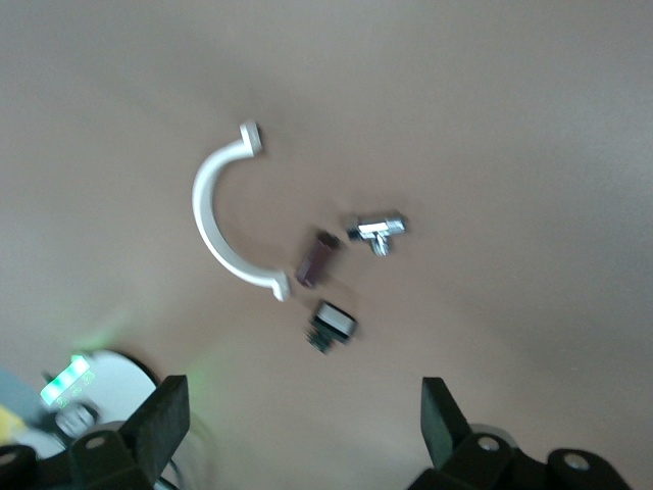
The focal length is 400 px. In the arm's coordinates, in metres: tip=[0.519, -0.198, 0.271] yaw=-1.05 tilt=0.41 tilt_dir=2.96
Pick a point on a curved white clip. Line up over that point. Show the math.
Curved white clip: pixel (275, 280)
Going straight down, the gripper lands at: (390, 208)
Offset right in the image: about -0.130 m
Offset up in the image: about -0.092 m
Image right, in the arm's axes = (cos(yaw), sin(yaw)) = (cos(-1.05), sin(-1.05)) = (0.498, -0.867)
Image up, in the arm's axes = (-sin(yaw), cos(yaw)) = (0.867, 0.498)
Move = offset right * image right + offset up * image up = -0.130 * (0.498, -0.867) + (-0.092) * (0.867, 0.498) = (-0.145, 0.067) m
Target = tip + move = (0.519, -0.198) + (-0.145, 0.067) = (0.374, -0.131) m
Length of the move = sqrt((-0.145)^2 + 0.067^2) = 0.160 m
Lined up before the move (within 0.02 m)? 0.160 >= 0.02, so no
